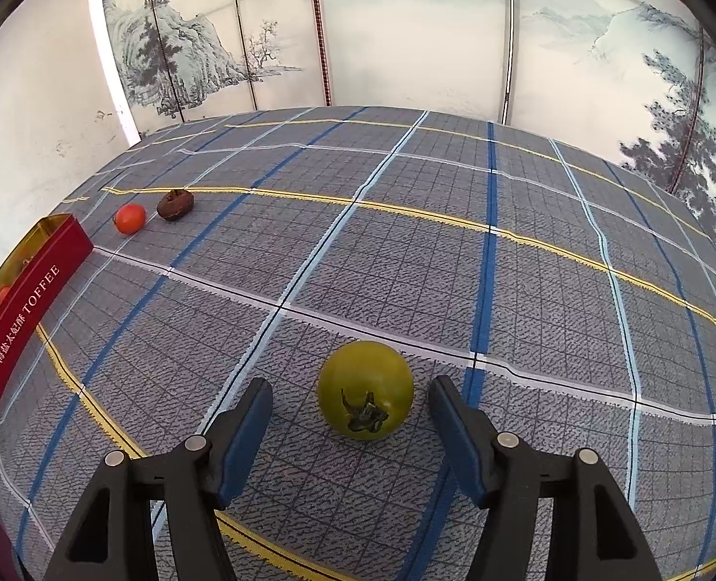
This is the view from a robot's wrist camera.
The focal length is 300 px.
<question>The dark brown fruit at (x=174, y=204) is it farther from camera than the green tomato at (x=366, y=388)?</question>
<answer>yep</answer>
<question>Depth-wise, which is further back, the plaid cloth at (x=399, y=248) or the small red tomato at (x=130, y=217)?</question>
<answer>the small red tomato</answer>
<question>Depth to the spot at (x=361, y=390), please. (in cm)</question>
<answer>approximately 9.6 cm</answer>
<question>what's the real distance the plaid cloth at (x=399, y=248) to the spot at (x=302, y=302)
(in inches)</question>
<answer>approximately 2.8 in</answer>
